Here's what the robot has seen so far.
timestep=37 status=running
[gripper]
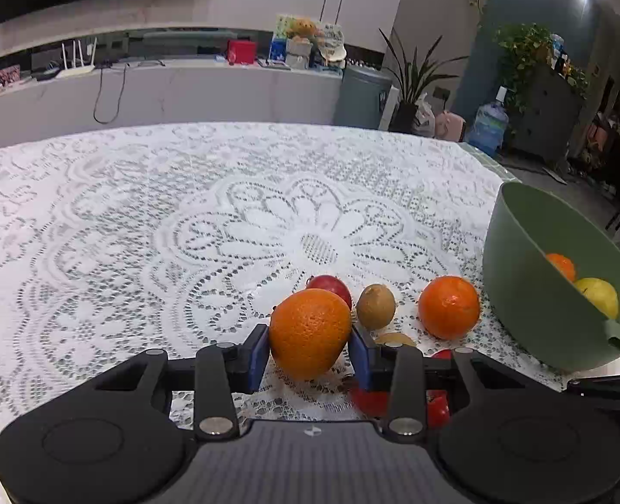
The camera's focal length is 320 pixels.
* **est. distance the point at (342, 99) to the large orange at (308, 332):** 1635 mm.
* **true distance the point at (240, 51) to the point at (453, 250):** 1582 mm.
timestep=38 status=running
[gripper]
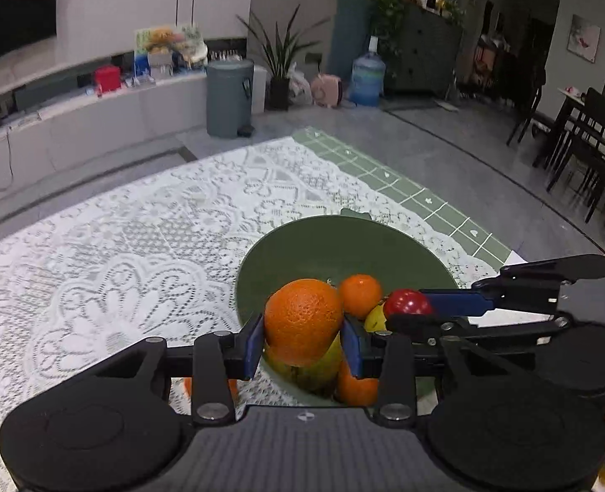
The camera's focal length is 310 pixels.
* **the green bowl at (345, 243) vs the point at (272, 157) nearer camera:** The green bowl at (345, 243).
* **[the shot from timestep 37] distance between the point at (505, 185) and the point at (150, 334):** 298 mm.
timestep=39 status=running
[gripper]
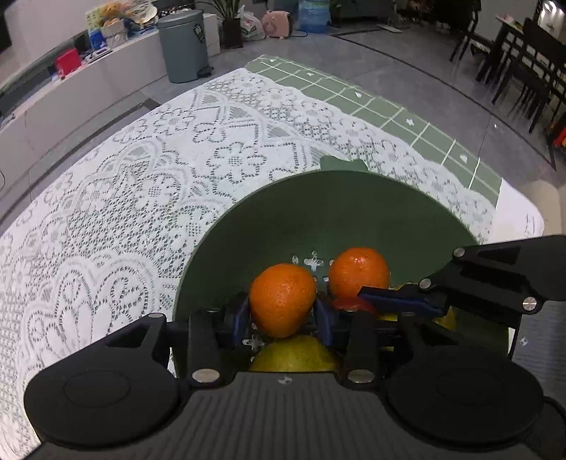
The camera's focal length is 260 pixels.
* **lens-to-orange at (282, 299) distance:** 133 mm.
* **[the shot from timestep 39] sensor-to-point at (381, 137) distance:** 318 mm.
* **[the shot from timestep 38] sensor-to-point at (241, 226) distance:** 409 mm.
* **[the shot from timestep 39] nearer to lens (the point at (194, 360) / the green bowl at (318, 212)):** The point at (194, 360).
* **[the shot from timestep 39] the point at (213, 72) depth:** 1275 mm.
